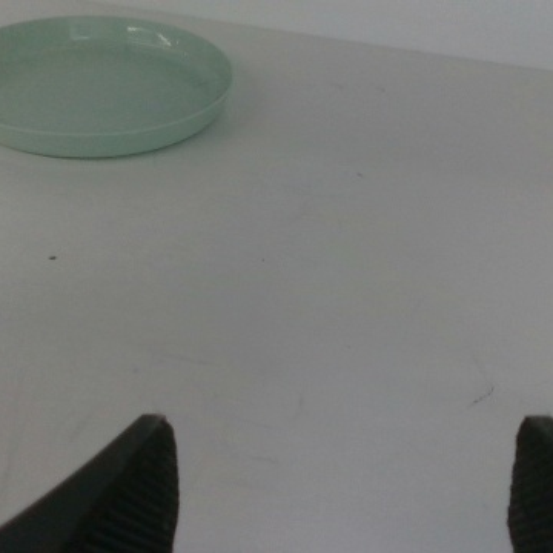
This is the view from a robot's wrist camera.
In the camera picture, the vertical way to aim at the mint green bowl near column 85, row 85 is up.
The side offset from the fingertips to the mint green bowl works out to 16.5 cm to the left.
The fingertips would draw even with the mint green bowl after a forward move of 39.4 cm.
